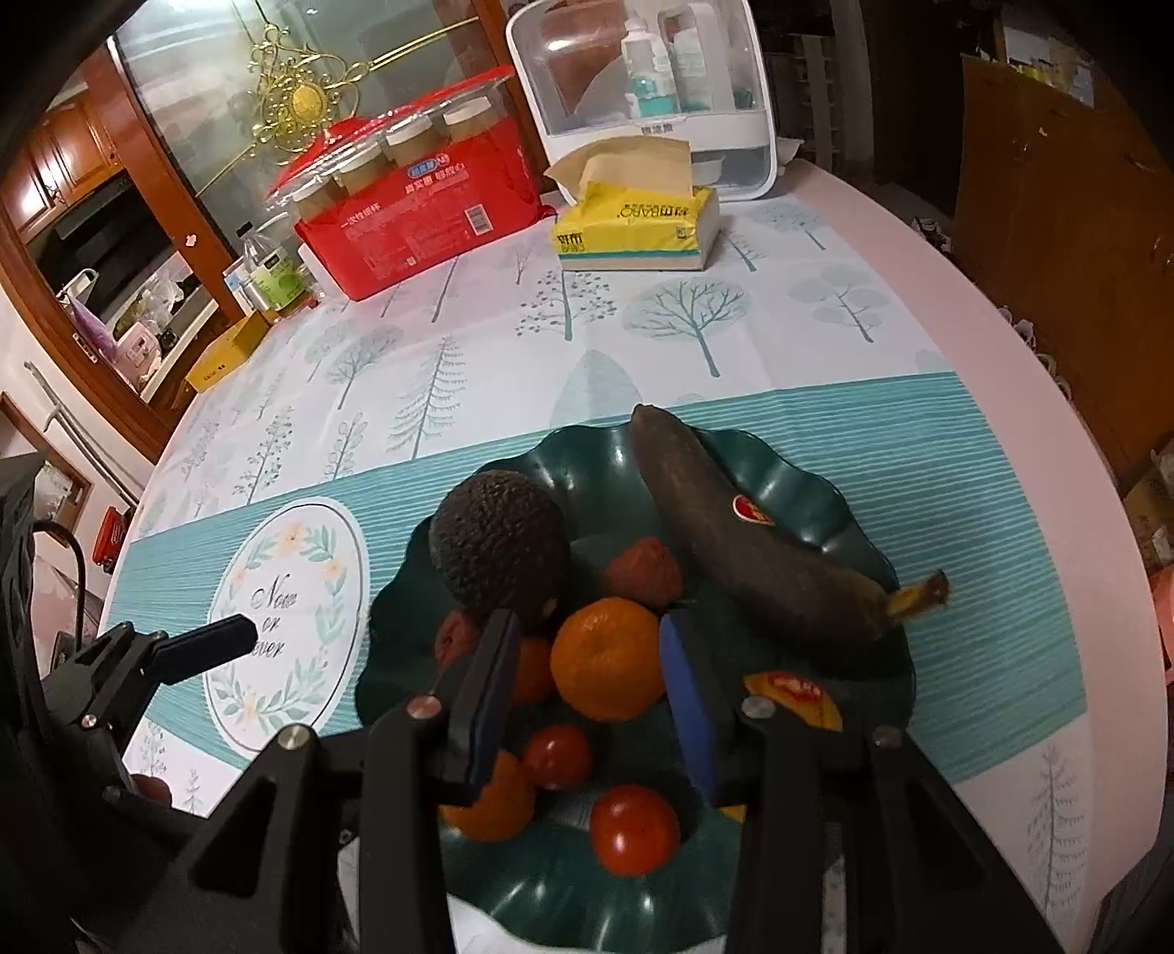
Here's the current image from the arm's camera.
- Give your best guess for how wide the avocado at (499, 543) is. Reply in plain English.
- For the avocado at (499, 543), the width is 6.4 centimetres.
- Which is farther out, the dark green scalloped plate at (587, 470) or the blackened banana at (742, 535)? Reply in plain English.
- Comparing the blackened banana at (742, 535) and the dark green scalloped plate at (587, 470), the more distant object is the dark green scalloped plate.
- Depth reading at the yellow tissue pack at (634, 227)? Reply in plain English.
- Measured from the camera, the yellow tissue pack at (634, 227) is 31.5 centimetres away.
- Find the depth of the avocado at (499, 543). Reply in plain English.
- The camera depth at the avocado at (499, 543) is 16.7 centimetres.
